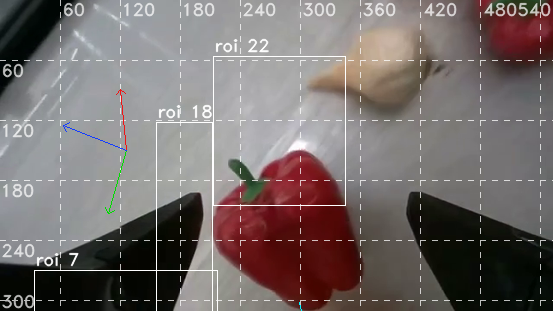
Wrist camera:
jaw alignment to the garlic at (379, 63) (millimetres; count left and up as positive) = (-45, +52)
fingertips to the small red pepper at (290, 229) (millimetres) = 14
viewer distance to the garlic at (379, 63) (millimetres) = 154
